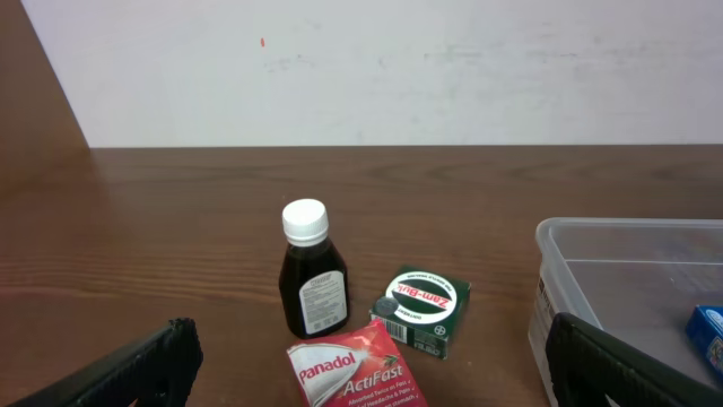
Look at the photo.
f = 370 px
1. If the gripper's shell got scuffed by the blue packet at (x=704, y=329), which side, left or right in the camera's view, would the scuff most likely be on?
Right.
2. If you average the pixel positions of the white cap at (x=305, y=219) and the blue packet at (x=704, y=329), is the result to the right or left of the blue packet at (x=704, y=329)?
Left.
